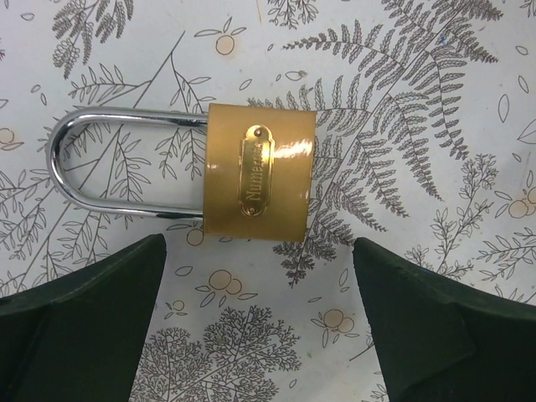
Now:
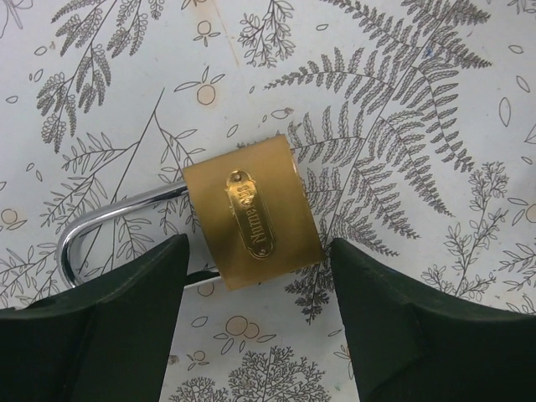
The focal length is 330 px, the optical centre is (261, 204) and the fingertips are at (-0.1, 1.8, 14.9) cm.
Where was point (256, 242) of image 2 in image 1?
[250, 199]
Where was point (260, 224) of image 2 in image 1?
[261, 183]
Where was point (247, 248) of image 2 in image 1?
[239, 201]
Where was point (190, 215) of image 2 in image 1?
[191, 162]
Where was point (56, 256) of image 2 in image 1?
[48, 184]
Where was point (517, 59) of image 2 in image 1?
[521, 60]
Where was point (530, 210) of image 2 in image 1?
[513, 205]
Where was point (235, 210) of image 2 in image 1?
[243, 162]
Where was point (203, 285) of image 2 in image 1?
[191, 232]
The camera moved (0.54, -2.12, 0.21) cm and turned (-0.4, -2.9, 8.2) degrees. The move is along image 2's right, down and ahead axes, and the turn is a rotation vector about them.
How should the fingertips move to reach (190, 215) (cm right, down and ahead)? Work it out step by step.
In image 1: (191, 162)
Lens distortion: small
With the camera's turn undone = (191, 162) rotated by (0.4, 2.9, -8.2) degrees = (203, 169)
Parallax in y = 169 - 215 = -46 px
Pixels from centre = 169 - 204 = -35 px
Depth = (focal length × move down - pixels from centre × move ahead) / parallax = (330 × (-2.12) - (-35) × 0.21) / (-46) = (-699.6 - (-7.35)) / (-46) = -692.25 / (-46) = 15.0 cm
Right of the camera = (x - centre x) × depth / focal length = (190 - 261) × 15.0 / 330 = -3.2 cm
Down from the camera = (y - centre y) × depth / focal length = (215 - 204) × 15.0 / 330 = 0.5 cm
Offset = (right, down, depth) - fingertips = (-3.2, 0.5, 15.0) - (-0.1, 1.8, 14.9) = (-3.1, -1.3, 0.1) cm
Between the fingers? maybe
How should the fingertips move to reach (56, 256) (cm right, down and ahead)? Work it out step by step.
In image 1: (48, 184)
Lens distortion: small
With the camera's turn undone = (48, 184) rotated by (0.4, 2.9, -8.2) degrees = (70, 211)
Parallax in y = 211 - 256 = -45 px
Pixels from centre = 211 - 204 = 7 px
Depth = (focal length × move down - pixels from centre × move ahead) / parallax = (330 × (-2.12) - 7 × 0.21) / (-45) = (-699.6 - 1.47) / (-45) = -701.07 / (-45) = 15.6 cm
Right of the camera = (x - centre x) × depth / focal length = (56 - 261) × 15.6 / 330 = -9.7 cm
Down from the camera = (y - centre y) × depth / focal length = (256 - 204) × 15.6 / 330 = 2.5 cm
Offset = (right, down, depth) - fingertips = (-9.7, 2.5, 15.6) - (-0.1, 1.8, 14.9) = (-9.6, 0.7, 0.7) cm
Between the fingers? no
